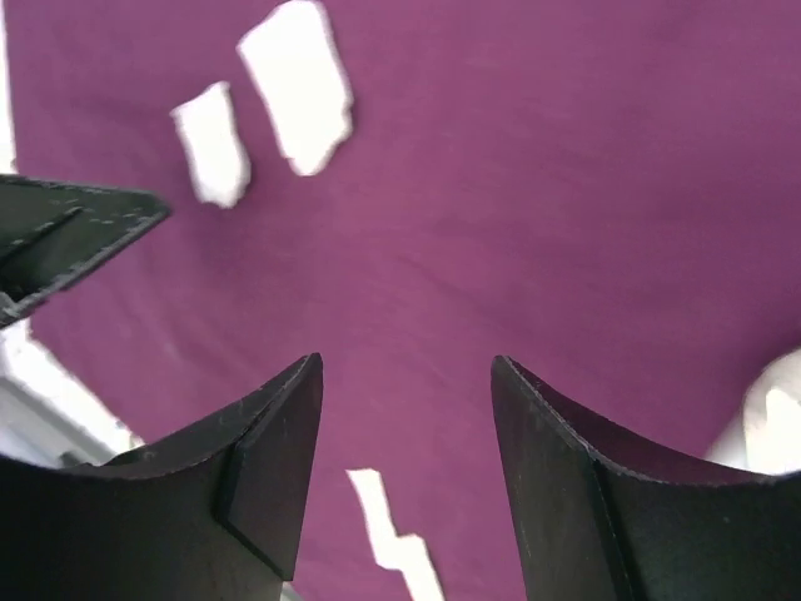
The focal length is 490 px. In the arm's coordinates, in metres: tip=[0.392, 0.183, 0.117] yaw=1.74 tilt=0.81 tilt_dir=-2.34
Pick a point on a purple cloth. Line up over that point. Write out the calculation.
Purple cloth: pixel (560, 190)
Where the gripper would land: (521, 300)
Gap right in the picture ≈ 0.015 m
Gap up in the picture ≈ 0.050 m
Picture right, in the arm's axes = (cos(yaw), sin(yaw)) = (cos(1.74), sin(1.74)) = (-0.168, 0.986)
Picture up, in the arm's axes = (-sin(yaw), cos(yaw)) = (-0.986, -0.168)
Move = gap right · picture right + gap up · picture up = 0.015 · (-0.168, 0.986) + 0.050 · (-0.986, -0.168) = (-0.052, 0.006) m
New position = tip + move = (0.392, 0.183) + (-0.052, 0.006) = (0.340, 0.189) m
Length of the move = √((-0.052)² + 0.006²) = 0.052 m
Lined up already (within 0.02 m)? 0.052 ≥ 0.02, so no
